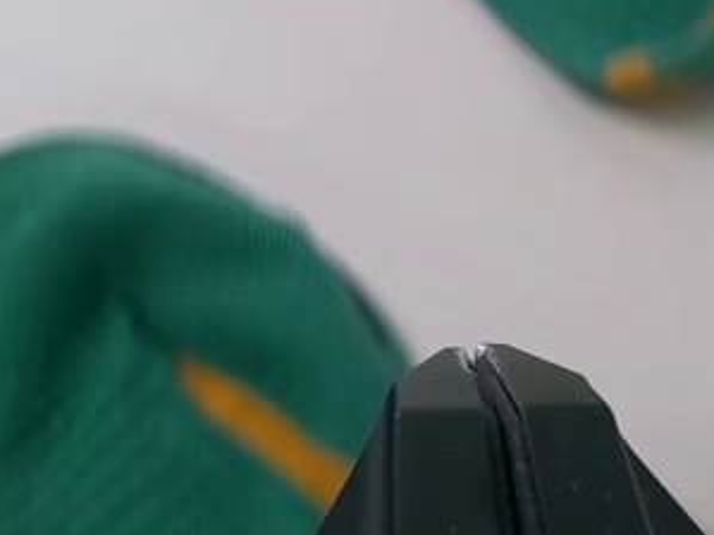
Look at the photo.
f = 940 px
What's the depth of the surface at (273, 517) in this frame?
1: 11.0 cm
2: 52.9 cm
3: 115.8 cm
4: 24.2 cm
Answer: 1
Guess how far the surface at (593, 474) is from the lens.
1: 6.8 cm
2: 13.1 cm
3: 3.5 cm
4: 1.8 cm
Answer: 1
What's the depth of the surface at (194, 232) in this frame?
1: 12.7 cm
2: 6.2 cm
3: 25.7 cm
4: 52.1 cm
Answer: 1
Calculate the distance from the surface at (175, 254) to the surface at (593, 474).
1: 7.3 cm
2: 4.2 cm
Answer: 1
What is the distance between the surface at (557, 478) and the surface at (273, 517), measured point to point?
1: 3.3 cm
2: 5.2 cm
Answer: 2
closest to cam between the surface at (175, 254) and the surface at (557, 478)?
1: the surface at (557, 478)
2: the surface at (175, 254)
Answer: 1
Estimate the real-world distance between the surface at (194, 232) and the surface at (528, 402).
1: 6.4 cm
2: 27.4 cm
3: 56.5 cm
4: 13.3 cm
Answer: 1
